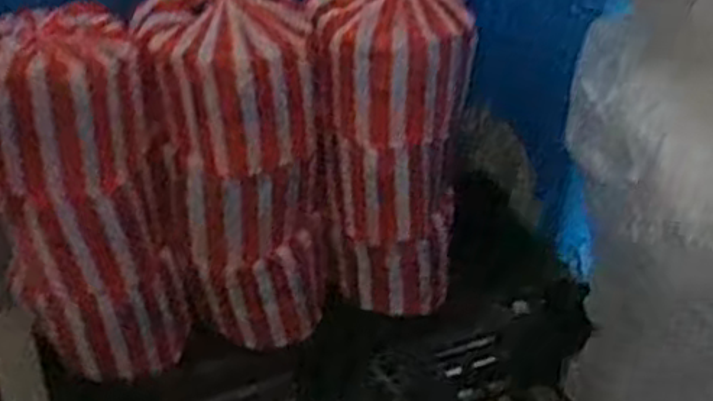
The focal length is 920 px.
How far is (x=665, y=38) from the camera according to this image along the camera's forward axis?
40.78 inches

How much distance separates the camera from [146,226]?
1.591 meters

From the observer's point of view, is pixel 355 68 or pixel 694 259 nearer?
pixel 694 259

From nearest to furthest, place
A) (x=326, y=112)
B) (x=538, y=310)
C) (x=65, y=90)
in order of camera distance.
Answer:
(x=65, y=90)
(x=326, y=112)
(x=538, y=310)

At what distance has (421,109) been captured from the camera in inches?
65.41

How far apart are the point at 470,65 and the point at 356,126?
0.228m

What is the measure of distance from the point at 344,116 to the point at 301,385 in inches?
19.69

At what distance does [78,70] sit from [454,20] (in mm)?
624

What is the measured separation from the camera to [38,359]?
4.977 feet

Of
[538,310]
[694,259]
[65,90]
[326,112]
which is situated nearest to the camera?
[694,259]

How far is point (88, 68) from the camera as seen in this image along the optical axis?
4.744ft

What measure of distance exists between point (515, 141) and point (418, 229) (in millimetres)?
252

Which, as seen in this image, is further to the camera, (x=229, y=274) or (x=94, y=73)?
(x=229, y=274)

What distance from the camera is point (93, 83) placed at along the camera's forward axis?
4.819ft

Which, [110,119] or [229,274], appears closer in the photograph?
[110,119]

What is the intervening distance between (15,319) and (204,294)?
1.068 ft

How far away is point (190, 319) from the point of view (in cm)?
164.9

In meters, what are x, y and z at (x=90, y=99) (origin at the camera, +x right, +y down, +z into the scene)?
(-0.428, -0.162, 1.475)

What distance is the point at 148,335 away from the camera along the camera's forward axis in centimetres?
161.4

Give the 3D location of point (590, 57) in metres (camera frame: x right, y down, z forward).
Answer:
(0.294, -0.180, 1.160)

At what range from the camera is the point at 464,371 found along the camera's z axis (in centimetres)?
180.8

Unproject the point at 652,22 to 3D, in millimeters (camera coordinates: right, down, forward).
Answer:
(342, -205, 1066)

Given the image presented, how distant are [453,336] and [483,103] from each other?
0.479 meters
